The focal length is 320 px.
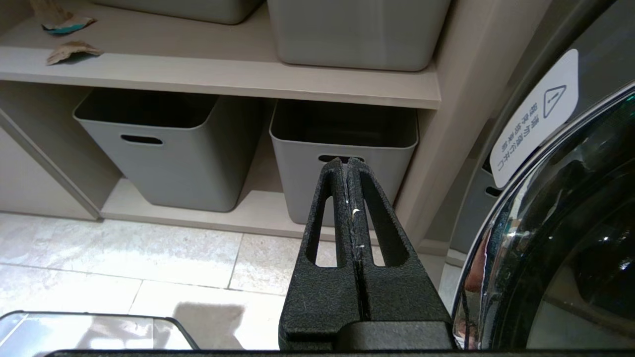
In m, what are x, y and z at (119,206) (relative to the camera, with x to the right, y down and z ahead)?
(-0.499, 0.067, 0.797)

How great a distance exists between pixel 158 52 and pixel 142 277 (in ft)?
1.644

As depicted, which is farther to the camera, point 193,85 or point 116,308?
point 116,308

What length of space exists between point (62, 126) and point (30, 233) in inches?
13.18

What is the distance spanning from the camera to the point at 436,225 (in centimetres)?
56.8

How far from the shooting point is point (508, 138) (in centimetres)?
22.6

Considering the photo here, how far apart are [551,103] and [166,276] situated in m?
0.773

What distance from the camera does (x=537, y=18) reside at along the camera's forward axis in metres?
0.277

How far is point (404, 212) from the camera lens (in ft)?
1.996

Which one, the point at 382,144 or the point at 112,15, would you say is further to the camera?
the point at 382,144

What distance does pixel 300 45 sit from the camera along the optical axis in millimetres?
442

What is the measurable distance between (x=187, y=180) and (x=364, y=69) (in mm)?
439

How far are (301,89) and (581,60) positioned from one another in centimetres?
32.8

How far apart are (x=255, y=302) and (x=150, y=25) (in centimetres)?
57.6

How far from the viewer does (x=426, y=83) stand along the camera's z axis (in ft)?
1.479

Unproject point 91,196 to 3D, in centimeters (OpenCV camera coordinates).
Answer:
(-53.8, 4.1, 75.2)

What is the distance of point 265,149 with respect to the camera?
3.026ft

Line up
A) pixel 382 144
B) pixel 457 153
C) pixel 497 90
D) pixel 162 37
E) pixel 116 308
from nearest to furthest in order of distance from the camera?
pixel 497 90 → pixel 457 153 → pixel 162 37 → pixel 116 308 → pixel 382 144

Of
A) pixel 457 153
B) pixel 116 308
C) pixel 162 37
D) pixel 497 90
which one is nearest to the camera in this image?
pixel 497 90

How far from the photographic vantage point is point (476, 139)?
1.299 feet

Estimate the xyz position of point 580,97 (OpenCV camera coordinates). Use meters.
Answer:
(0.135, -0.042, 0.161)

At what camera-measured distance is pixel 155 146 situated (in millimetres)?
594

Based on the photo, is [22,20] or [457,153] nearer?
[457,153]
